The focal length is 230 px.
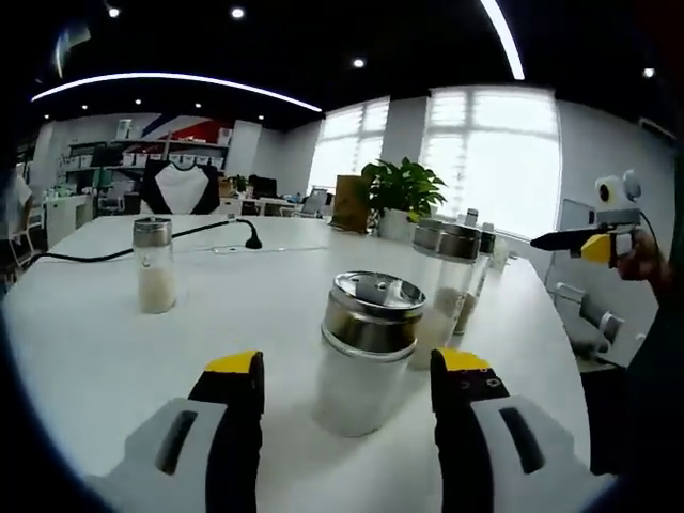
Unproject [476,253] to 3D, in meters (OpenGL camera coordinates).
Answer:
(0.093, 0.000, -0.147)

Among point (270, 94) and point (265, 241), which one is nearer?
point (265, 241)

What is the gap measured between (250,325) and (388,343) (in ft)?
0.51

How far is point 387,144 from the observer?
2.83m

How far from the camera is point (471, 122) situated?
6.540 ft

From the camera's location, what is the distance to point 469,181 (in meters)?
2.13

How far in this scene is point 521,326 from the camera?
0.835 ft

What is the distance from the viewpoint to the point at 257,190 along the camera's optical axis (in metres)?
2.98

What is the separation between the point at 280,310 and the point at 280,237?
1.317 feet

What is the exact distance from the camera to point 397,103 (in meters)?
2.64

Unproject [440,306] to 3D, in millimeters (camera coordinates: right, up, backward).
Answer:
(66, -37, -150)

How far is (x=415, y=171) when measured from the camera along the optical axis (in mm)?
885

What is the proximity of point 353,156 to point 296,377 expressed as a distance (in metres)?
3.66

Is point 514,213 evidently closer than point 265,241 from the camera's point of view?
No

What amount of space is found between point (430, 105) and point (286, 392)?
10.477 feet

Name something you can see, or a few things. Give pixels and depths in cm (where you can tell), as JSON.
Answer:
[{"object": "big white table", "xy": [97, 353]}, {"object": "short bottle", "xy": [362, 353], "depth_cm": 8.2}]

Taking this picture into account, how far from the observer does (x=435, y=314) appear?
0.15 metres

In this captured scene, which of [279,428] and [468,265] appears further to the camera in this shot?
[468,265]
